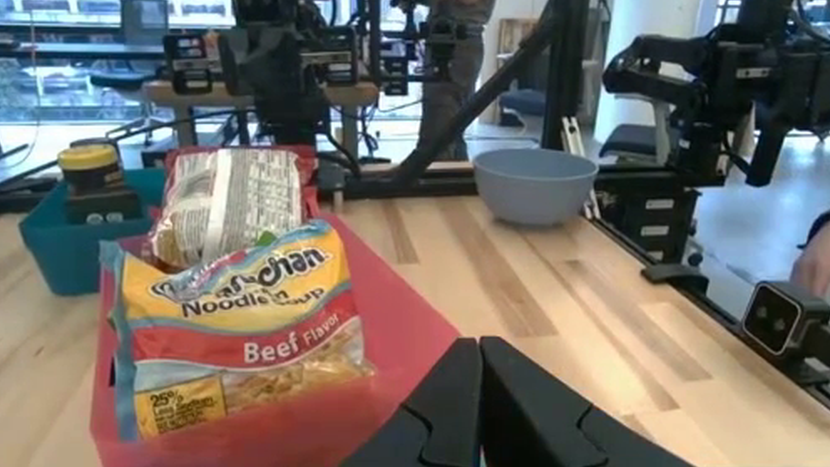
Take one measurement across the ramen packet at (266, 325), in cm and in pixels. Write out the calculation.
Actual size ≈ 11.1 cm
Edge pixels: (119, 341), (357, 316)
Apparent size = √((357 - 119)² + (341 - 316)²) = 239 px
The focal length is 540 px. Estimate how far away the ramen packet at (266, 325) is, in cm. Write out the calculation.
Distance from the camera = focal length · actual size / apparent size = 540 · 11.1 / 239 = 25.1 cm
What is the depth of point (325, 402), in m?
0.264
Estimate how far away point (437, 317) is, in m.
0.337
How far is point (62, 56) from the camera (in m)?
3.825
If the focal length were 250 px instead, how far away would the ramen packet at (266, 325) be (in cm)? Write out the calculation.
Distance from the camera = focal length · actual size / apparent size = 250 · 11.1 / 239 = 11.6 cm
